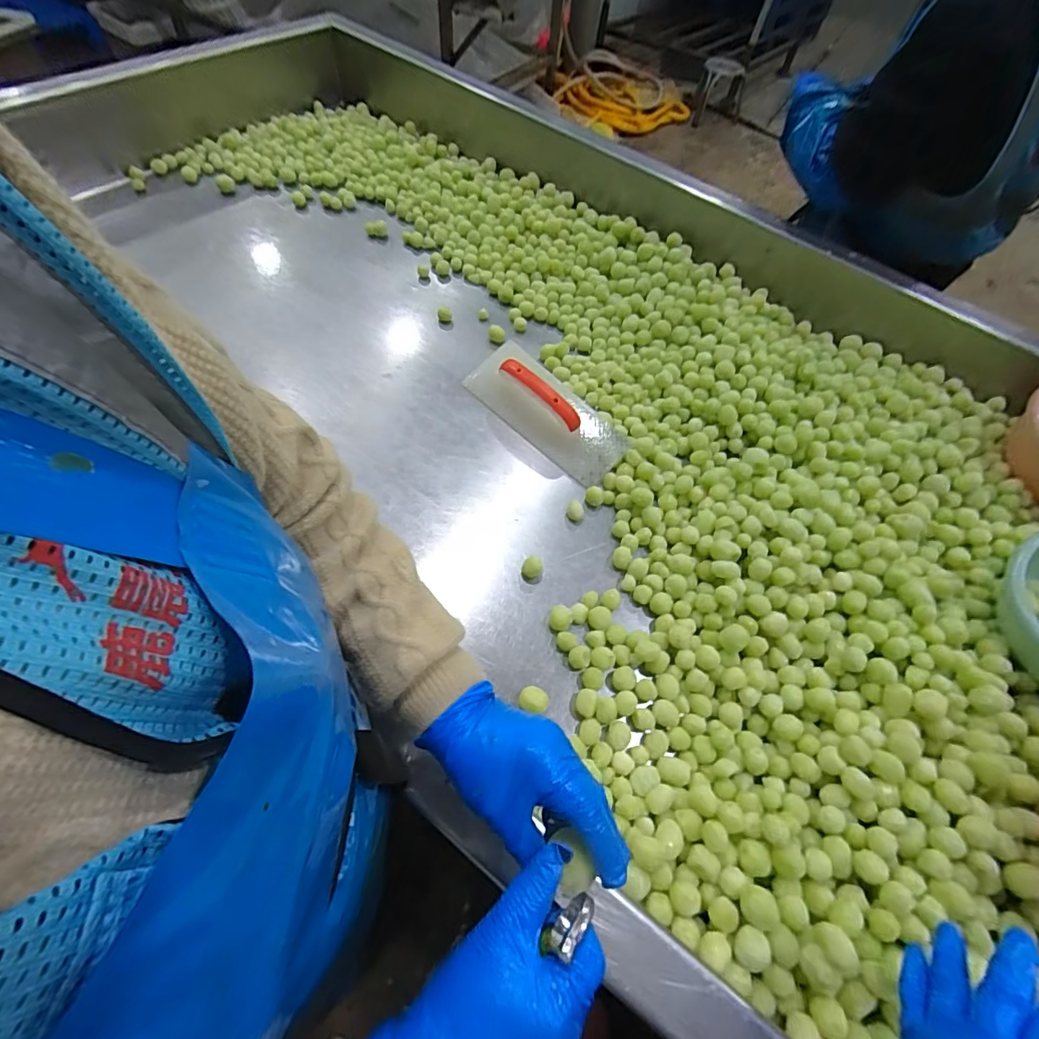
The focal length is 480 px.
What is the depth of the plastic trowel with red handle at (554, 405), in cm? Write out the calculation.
Opposite edges: (484, 360), (610, 470)
True size ≈ 26.3 cm
Size in the image = √((610 - 484)² + (470 - 360)²) = 167 px
Distance from the camera = focal length × true size / size in the image = 480 × 26.3 / 167 = 75.6 cm
